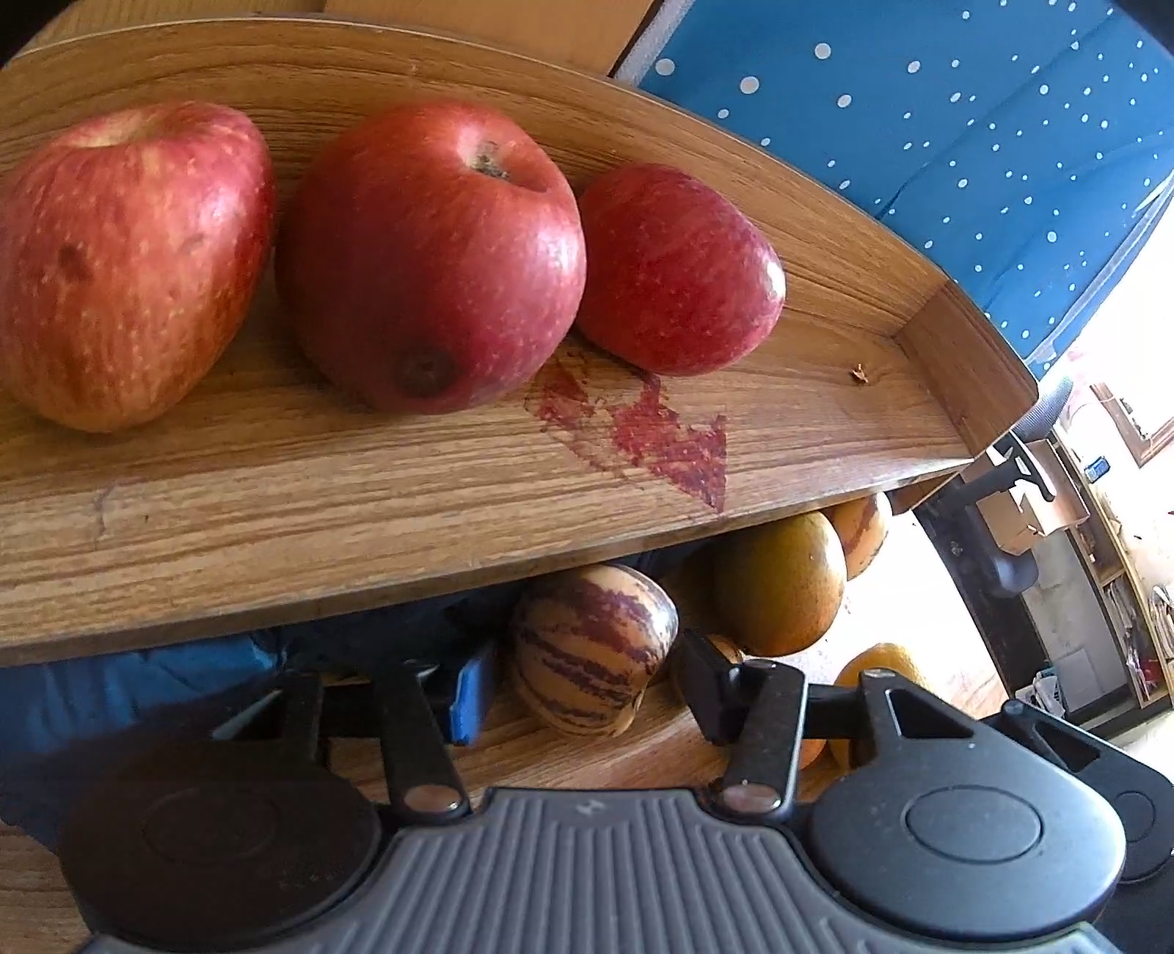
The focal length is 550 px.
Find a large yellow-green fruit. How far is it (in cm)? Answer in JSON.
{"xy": [780, 574], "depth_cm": 18.8}
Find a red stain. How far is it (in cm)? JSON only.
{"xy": [613, 435], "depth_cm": 14.4}
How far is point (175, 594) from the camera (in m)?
0.074
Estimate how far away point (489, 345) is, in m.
0.095
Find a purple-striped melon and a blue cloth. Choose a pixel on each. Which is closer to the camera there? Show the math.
Purple-striped melon: pixel (593, 634), depth ≈ 13.4 cm
Blue cloth: pixel (984, 147), depth ≈ 19.7 cm
Compare the depths: 13.4 < 19.7
Closer: purple-striped melon
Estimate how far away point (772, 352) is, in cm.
21.9
